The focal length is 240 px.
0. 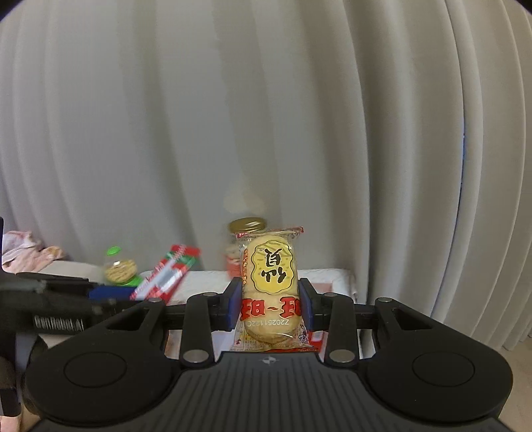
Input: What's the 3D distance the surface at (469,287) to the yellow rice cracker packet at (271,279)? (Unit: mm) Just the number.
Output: 682
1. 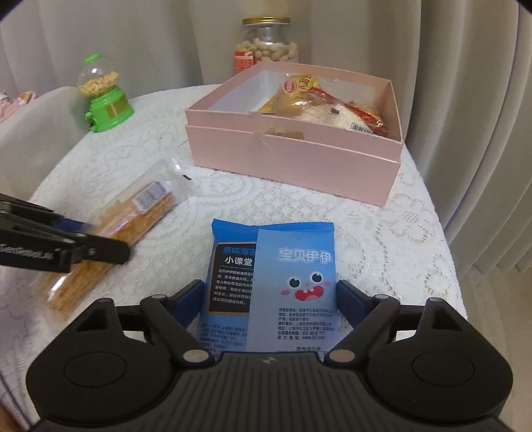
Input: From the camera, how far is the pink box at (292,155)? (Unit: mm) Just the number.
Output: 207
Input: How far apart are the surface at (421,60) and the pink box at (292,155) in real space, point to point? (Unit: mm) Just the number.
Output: 355
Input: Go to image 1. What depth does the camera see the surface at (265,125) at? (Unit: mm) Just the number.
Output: 193
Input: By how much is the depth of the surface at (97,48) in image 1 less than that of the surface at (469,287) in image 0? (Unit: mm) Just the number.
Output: 148
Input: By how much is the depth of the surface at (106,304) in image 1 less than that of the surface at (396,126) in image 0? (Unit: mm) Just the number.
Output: 313
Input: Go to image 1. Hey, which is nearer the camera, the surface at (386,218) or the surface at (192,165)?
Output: surface at (386,218)
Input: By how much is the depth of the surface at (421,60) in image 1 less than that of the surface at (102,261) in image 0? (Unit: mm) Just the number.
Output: 329
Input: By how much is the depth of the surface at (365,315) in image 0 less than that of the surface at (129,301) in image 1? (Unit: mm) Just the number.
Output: 71
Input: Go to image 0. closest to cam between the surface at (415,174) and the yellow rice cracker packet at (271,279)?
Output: yellow rice cracker packet at (271,279)
